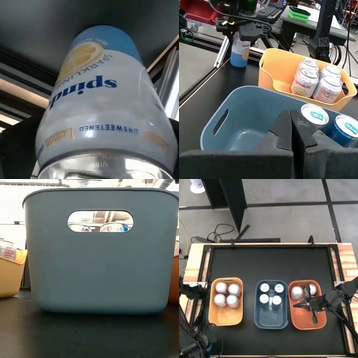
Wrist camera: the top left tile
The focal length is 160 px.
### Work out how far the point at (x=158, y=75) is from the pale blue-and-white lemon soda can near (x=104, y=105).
12.2 cm

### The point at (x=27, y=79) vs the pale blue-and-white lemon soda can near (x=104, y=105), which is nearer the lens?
The pale blue-and-white lemon soda can near (x=104, y=105)

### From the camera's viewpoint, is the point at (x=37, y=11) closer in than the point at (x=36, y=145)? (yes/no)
No

